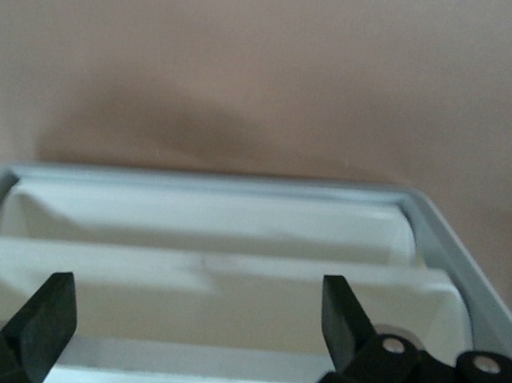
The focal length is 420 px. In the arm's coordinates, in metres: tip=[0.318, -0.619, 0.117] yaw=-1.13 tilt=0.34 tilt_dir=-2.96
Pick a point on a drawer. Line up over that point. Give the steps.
Drawer: pixel (200, 278)
Where the gripper would land: (225, 158)
Offset right in the image ~ -0.005 m
Offset up in the image ~ -0.018 m
Image right, in the arm's axes = (cos(yaw), sin(yaw)) = (cos(-1.13), sin(-1.13)) = (0.427, -0.904)
Image up, in the arm's axes = (-sin(yaw), cos(yaw)) = (0.904, 0.427)
Move = offset right * image right + offset up * image up = -0.005 * (0.427, -0.904) + (-0.018) * (0.904, 0.427) = (-0.018, -0.003) m
Goal = tip + move = (0.318, -0.619) + (-0.018, -0.003) = (0.300, -0.622) m
Length of the move = sqrt((-0.018)**2 + (-0.003)**2) = 0.018 m
Lined up already (within 0.02 m)? 0.018 < 0.02, so yes
